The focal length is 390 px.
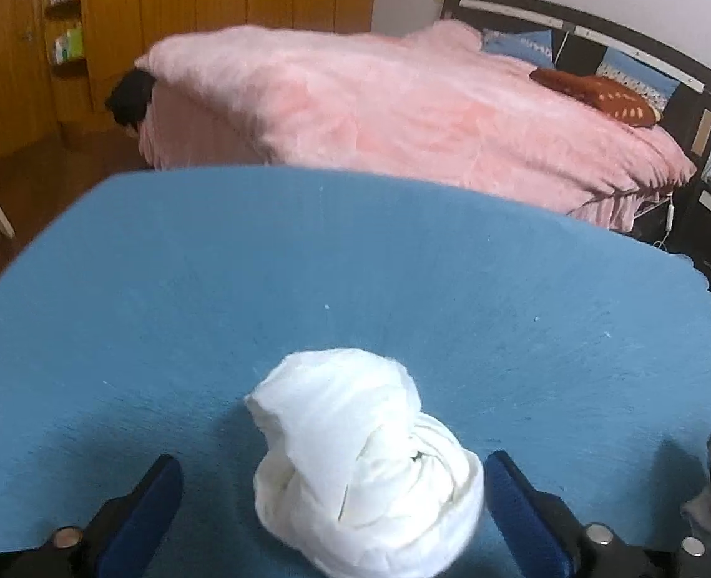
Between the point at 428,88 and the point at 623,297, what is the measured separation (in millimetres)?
389

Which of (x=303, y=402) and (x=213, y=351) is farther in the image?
(x=213, y=351)

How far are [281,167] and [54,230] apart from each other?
18.9 centimetres

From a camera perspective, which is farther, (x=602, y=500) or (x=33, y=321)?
(x=33, y=321)

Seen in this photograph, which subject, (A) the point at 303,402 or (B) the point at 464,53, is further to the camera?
(B) the point at 464,53

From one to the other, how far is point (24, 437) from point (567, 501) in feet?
0.74

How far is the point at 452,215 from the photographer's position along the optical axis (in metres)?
0.27

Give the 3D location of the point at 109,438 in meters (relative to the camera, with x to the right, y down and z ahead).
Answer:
(-0.095, 0.054, 0.116)

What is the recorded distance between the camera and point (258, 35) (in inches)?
47.14

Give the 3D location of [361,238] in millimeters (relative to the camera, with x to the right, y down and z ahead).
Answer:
(3, -30, 228)

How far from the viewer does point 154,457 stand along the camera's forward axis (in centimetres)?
11.4

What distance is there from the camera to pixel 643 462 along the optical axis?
128 millimetres

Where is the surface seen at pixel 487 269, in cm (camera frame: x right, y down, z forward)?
(7.8, -1.3, 22.0)

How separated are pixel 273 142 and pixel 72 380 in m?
0.33

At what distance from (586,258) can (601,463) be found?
0.562 ft

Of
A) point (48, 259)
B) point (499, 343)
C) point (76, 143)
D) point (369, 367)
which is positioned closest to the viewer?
point (369, 367)

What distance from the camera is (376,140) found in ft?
1.25

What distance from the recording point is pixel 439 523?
81mm

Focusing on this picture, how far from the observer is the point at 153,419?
12.6 cm

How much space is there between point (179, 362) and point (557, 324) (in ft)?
0.63

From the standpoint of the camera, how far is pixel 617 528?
105 millimetres

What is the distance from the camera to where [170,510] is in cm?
8.7

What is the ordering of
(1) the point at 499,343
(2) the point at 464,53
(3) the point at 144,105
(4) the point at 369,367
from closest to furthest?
(4) the point at 369,367 < (1) the point at 499,343 < (3) the point at 144,105 < (2) the point at 464,53
